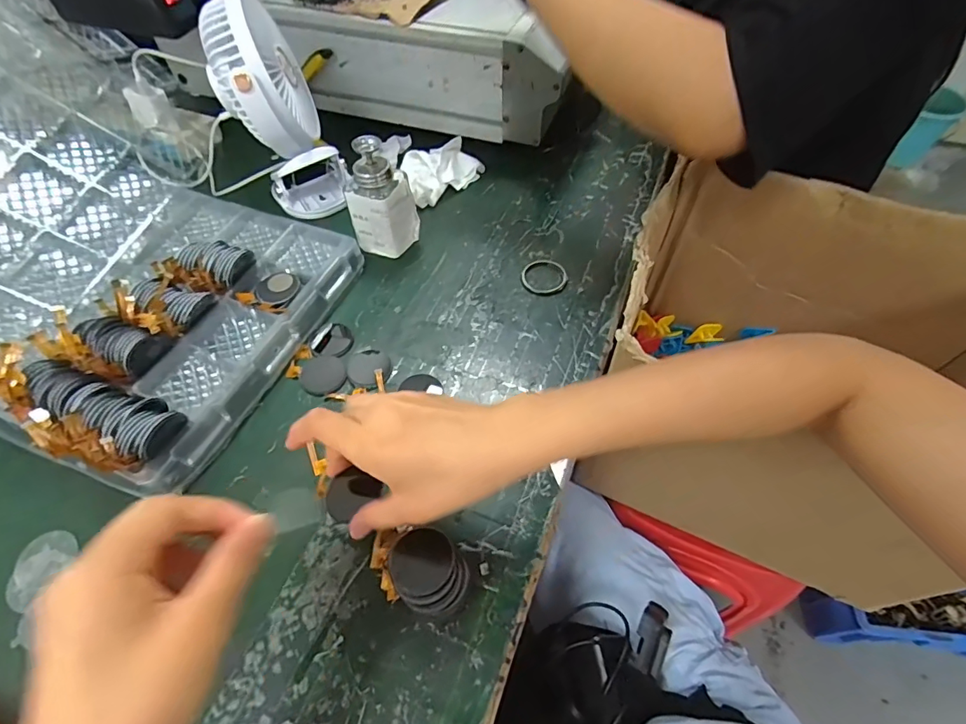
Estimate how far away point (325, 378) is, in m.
0.442
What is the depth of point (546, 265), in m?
0.506
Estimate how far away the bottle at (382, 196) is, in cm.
50.2
